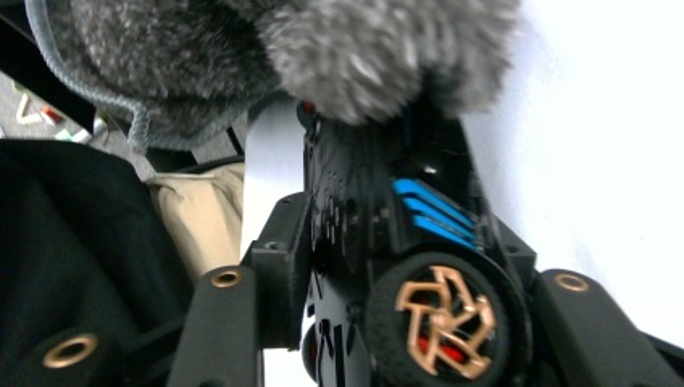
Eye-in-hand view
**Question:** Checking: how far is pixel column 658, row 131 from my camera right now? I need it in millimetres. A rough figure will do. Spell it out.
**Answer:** one hundred twenty-six millimetres

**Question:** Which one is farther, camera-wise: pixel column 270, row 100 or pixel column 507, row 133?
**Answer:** pixel column 270, row 100

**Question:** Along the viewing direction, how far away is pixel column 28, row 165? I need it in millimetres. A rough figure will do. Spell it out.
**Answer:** two hundred thirty-seven millimetres

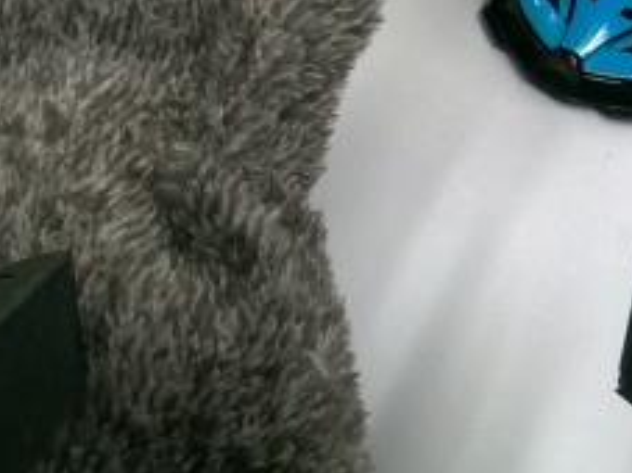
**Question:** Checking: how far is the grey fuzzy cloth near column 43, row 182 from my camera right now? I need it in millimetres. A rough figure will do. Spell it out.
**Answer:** one hundred four millimetres

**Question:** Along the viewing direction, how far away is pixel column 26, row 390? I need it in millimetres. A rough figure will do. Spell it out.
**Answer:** sixty-eight millimetres

